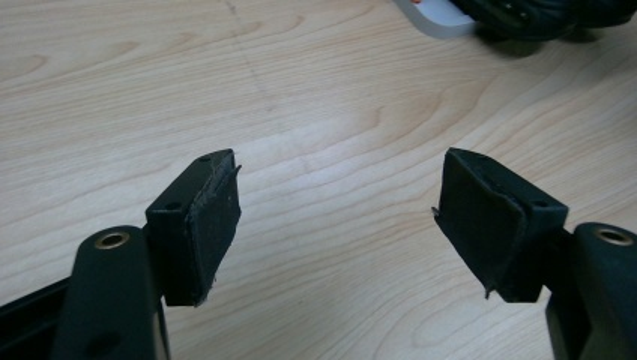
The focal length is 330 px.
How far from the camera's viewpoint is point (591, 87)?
26.6cm

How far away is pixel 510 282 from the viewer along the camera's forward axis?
0.253 feet

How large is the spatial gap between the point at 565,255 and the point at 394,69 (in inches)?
7.61

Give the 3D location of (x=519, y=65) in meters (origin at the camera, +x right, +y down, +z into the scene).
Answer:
(0.163, -0.094, 0.264)

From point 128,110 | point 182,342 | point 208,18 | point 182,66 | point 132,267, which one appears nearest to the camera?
point 132,267

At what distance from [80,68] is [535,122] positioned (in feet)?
1.00

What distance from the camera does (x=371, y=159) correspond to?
0.645 ft

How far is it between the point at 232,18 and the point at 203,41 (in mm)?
31

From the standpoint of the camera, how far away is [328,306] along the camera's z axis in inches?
6.06

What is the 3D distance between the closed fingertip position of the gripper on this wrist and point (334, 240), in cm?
7.2

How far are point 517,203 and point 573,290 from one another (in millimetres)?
20

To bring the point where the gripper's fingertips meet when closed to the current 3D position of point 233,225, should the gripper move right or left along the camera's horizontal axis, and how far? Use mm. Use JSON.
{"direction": "left", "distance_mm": 31}

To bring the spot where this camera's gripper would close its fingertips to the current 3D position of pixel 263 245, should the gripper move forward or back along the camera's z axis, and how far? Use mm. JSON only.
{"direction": "forward", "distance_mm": 55}

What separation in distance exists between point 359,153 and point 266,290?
0.10m

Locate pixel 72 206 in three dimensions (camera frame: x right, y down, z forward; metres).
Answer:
(-0.119, 0.013, 0.156)

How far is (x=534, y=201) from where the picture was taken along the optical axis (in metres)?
0.07

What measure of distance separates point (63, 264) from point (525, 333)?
0.22 metres

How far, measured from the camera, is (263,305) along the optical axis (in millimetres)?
149

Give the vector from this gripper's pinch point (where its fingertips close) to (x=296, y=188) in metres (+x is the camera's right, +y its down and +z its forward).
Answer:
(-0.017, 0.009, 0.072)

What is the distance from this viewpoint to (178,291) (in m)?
0.08

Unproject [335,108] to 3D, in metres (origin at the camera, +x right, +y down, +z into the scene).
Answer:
(0.011, -0.046, 0.211)

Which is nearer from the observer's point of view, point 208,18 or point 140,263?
point 140,263

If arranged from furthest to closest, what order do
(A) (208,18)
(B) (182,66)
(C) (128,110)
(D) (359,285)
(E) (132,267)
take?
1. (A) (208,18)
2. (B) (182,66)
3. (C) (128,110)
4. (D) (359,285)
5. (E) (132,267)

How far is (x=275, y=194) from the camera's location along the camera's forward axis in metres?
0.18

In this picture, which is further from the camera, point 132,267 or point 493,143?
point 493,143

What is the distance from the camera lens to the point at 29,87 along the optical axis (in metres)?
0.18
